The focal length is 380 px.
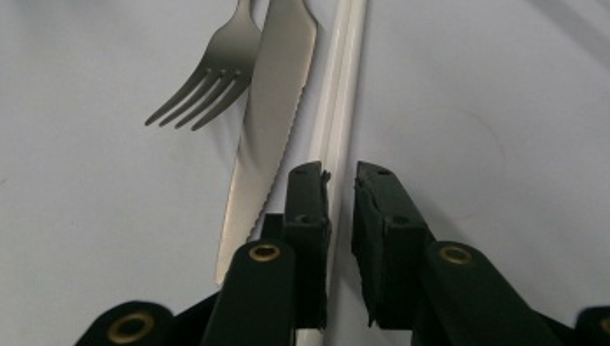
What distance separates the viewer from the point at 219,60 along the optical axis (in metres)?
0.144

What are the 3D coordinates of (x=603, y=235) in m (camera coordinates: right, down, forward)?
(0.085, 0.018, 0.109)

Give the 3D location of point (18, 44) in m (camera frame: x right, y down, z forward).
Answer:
(-0.128, -0.057, 0.165)

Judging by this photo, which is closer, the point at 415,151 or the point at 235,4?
the point at 415,151

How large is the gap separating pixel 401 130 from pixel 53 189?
0.425 ft

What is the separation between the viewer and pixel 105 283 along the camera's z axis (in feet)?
0.418

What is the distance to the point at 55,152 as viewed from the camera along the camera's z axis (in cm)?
14.6

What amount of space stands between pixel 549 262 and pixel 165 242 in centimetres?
11.9

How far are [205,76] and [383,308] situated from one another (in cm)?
10.8

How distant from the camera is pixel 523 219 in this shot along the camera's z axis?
0.113 m

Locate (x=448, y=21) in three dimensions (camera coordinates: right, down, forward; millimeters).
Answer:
(52, -55, 136)

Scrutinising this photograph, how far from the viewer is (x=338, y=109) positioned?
132 millimetres

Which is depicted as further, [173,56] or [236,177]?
[173,56]

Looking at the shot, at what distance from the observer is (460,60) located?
5.16 inches

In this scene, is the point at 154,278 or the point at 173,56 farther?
the point at 173,56

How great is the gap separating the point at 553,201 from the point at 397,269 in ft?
0.230

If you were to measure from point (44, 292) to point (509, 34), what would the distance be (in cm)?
18.5

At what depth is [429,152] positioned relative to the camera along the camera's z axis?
0.405ft

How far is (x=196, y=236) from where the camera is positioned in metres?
0.127

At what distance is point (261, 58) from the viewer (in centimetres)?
14.0

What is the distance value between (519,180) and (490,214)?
14 mm
